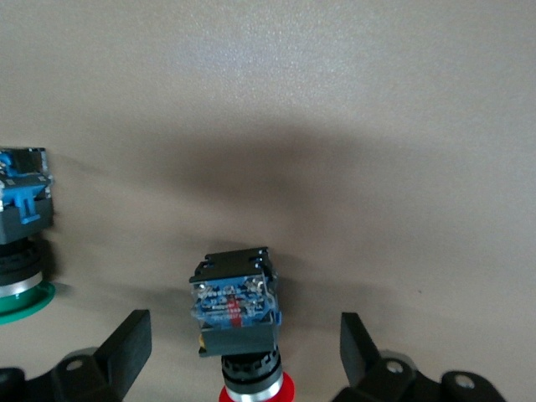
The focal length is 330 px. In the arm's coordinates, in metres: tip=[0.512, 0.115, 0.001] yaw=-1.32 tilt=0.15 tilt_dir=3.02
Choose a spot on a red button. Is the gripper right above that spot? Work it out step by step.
Red button: at (239, 314)
Going straight down, the gripper lands at: (248, 320)
Gap right in the image ≈ 0.000 m
Gap up in the image ≈ 0.019 m
Image right, in the arm's axes = (cos(yaw), sin(yaw)) = (cos(-1.32), sin(-1.32)) = (0.248, -0.969)
Image up, in the arm's axes = (-sin(yaw), cos(yaw)) = (0.969, 0.248)
Move = gap right · image right + gap up · image up = 0.000 · (0.248, -0.969) + 0.019 · (0.969, 0.248) = (0.018, 0.005) m
Goal = tip + move = (0.512, 0.115) + (0.018, 0.005) = (0.530, 0.120) m
Distance to move = √(0.018² + 0.005²) = 0.019 m
Lined up (within 0.02 m)? 0.019 < 0.02, so yes
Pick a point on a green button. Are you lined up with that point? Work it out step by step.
Green button: at (18, 251)
Going straight down, the gripper lands at: (248, 320)
Gap right in the image ≈ -0.103 m
Gap up in the image ≈ 0.042 m
Image right, in the arm's axes = (cos(yaw), sin(yaw)) = (cos(-1.32), sin(-1.32)) = (0.248, -0.969)
Image up, in the arm's axes = (-sin(yaw), cos(yaw)) = (0.969, 0.248)
Move = gap right · image right + gap up · image up = -0.103 · (0.248, -0.969) + 0.042 · (0.969, 0.248) = (0.015, 0.110) m
Goal = tip + move = (0.512, 0.115) + (0.015, 0.110) = (0.527, 0.225) m
Distance to move = √(0.015² + 0.110²) = 0.111 m
Lined up (within 0.02 m)? 0.111 ≥ 0.02, so no
